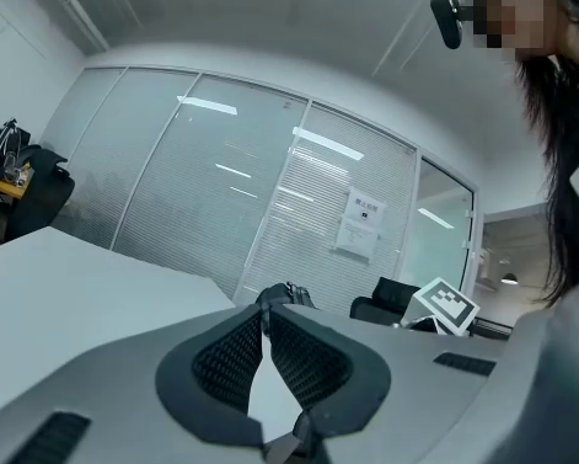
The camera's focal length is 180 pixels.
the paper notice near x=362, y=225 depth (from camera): 1.35 m
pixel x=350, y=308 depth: 1.00 m
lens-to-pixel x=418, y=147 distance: 1.49 m
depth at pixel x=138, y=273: 0.65 m
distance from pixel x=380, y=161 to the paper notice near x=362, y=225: 0.58 m
